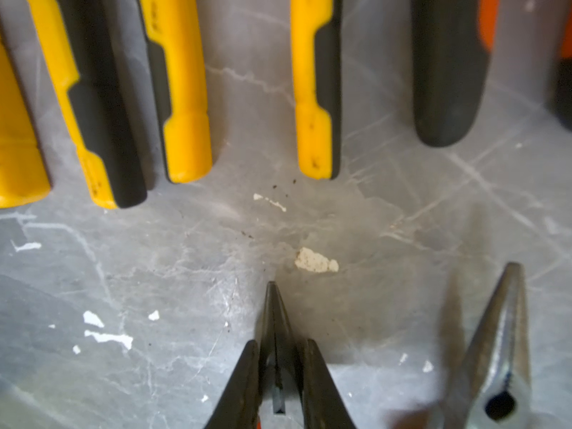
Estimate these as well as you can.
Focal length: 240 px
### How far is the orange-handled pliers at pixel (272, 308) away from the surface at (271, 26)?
About 3.3 inches.

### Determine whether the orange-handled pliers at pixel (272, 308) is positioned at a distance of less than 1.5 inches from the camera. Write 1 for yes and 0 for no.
0

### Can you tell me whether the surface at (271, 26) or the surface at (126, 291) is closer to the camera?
The surface at (271, 26).

